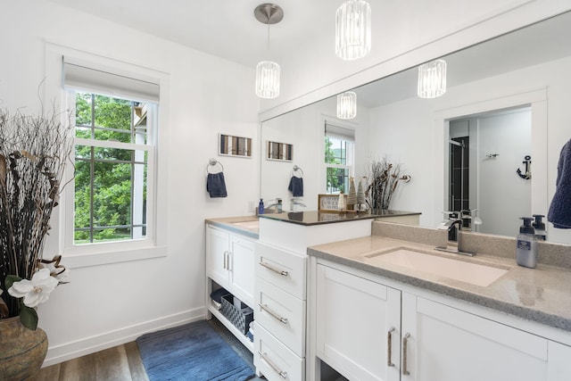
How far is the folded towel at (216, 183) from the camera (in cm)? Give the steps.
Edge pixels: (219, 171), (219, 197)
Actual size ≈ 24.0 cm
Apparent size = 197 - 171 = 26 px
Focal length ≈ 260 px
Distance = focal length · actual size / apparent size = 260 · 24.0 / 26 = 240.0 cm
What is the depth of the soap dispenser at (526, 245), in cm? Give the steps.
Edge pixels: (526, 216), (526, 267)
Actual size ≈ 20.3 cm
Apparent size = 267 - 216 = 51 px
Distance = focal length · actual size / apparent size = 260 · 20.3 / 51 = 103.5 cm
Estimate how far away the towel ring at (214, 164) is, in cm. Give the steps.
Edge pixels: (206, 167), (224, 167)
Actual size ≈ 16.8 cm
Apparent size = 224 - 206 = 18 px
Distance = focal length · actual size / apparent size = 260 · 16.8 / 18 = 242.7 cm
